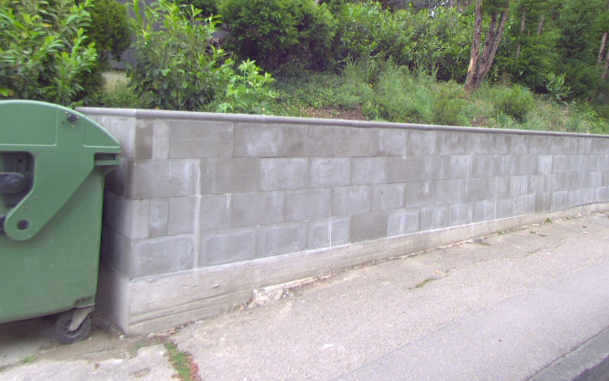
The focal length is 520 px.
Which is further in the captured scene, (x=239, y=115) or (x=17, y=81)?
(x=17, y=81)

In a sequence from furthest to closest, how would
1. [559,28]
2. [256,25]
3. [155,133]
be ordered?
[559,28], [256,25], [155,133]

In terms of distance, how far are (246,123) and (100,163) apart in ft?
3.52

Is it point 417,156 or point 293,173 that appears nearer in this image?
point 293,173

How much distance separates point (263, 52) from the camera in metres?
6.88

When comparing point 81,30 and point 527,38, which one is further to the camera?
point 527,38

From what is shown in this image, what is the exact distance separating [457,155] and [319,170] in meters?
1.98

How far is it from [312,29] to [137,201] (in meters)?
3.97

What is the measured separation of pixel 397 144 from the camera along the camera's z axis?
194 inches

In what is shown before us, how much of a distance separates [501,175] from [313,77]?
9.89ft

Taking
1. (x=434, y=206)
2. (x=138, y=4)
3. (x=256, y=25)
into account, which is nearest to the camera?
(x=138, y=4)

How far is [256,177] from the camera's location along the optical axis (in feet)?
12.9

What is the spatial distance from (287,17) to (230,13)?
79cm

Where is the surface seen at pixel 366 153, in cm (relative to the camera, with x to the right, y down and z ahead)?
(57, -33, 469)

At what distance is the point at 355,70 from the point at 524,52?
5887mm

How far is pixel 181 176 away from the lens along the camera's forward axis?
355cm

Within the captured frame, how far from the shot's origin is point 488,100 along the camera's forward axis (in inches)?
390

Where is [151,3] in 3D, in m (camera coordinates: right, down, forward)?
(-1.63, -1.91, 5.37)

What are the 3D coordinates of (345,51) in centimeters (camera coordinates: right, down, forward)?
(77, -248, 936)

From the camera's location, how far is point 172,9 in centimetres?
523

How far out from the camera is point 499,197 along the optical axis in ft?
20.3

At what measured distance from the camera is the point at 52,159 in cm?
292

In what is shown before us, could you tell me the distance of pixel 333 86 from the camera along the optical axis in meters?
7.38
